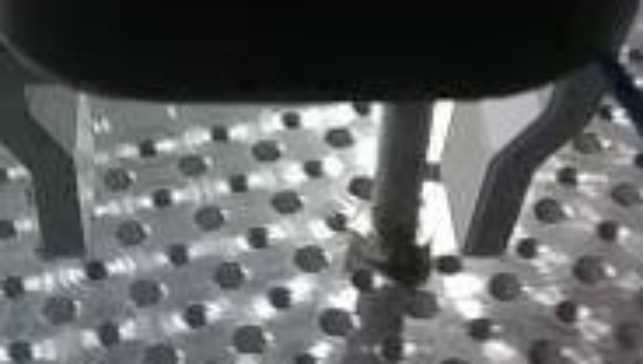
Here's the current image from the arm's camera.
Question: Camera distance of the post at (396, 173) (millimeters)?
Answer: approx. 236mm

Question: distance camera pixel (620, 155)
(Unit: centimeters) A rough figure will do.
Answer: approx. 28cm

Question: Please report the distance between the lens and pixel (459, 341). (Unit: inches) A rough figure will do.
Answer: approx. 9in

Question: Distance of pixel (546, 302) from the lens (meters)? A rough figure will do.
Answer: approx. 0.25m

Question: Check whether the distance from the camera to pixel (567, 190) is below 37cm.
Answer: yep

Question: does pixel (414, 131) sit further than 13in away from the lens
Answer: nope

